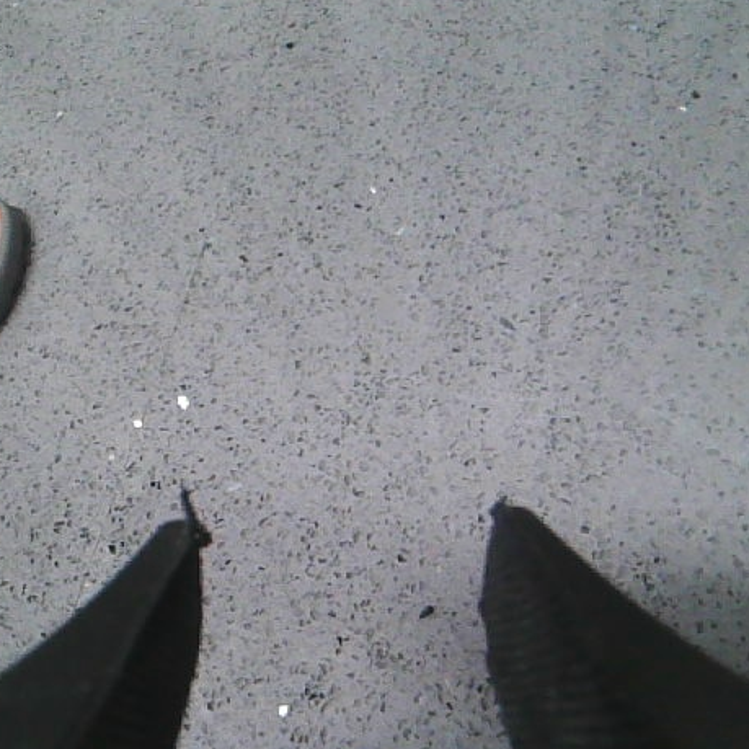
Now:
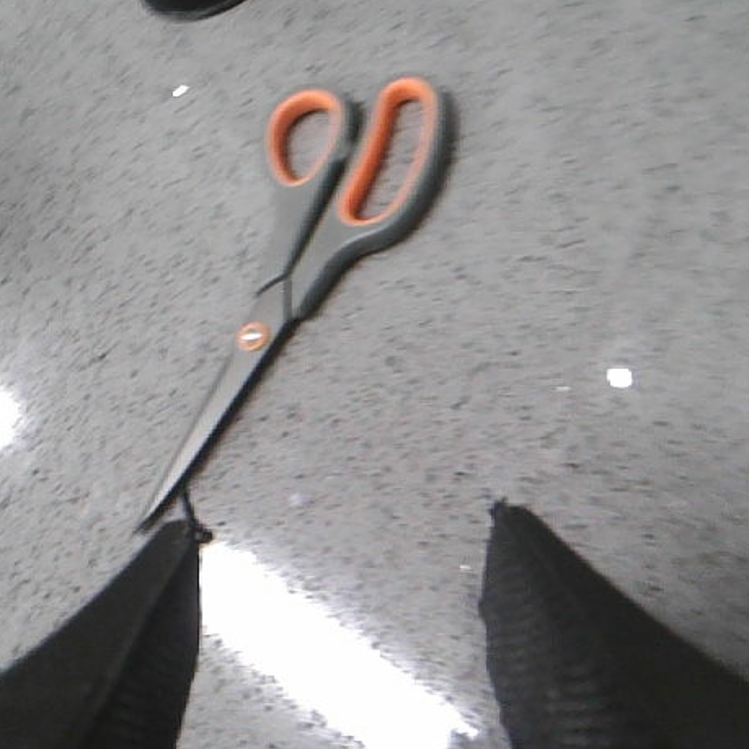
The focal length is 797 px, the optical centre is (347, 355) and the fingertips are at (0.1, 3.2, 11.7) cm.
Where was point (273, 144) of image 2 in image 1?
out of view
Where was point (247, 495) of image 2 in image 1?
out of view
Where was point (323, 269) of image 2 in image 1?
out of view
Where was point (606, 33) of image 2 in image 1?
[144, 140]
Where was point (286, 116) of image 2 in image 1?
out of view
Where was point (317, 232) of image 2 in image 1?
out of view
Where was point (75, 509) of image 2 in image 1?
out of view
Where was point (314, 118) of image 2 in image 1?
out of view
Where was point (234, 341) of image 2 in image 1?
out of view
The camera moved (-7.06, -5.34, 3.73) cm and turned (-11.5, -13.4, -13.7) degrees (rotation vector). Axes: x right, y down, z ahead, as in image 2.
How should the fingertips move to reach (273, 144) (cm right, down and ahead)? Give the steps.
Match in image 1: out of view, so can't triangulate
Depth by eye ≈ 31.4 cm
Right of the camera = (x - centre x) · depth / focal length = (273 - 347) · 31.4 / 797 = -2.9 cm
Down from the camera = (y - centre y) · depth / focal length = (144 - 355) · 31.4 / 797 = -8.3 cm
From the fingertips = (right, down, depth) - fingertips = (-2.9, -8.3, 31.4) - (0.1, 3.2, 11.7) = (-3.0, -11.5, 19.7) cm
Is that point where the fingertips would close? no
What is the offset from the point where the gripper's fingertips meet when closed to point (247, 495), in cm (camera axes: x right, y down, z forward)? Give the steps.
Match in image 1: out of view, so can't triangulate
Depth by eye ≈ 27.2 cm
Right of the camera = (x - centre x) · depth / focal length = (247 - 347) · 27.2 / 797 = -3.4 cm
Down from the camera = (y - centre y) · depth / focal length = (495 - 355) · 27.2 / 797 = 4.8 cm
From the fingertips = (right, down, depth) - fingertips = (-3.4, 4.8, 27.2) - (0.1, 3.2, 11.7) = (-3.5, 1.6, 15.5) cm
Is that point where the fingertips would close? no
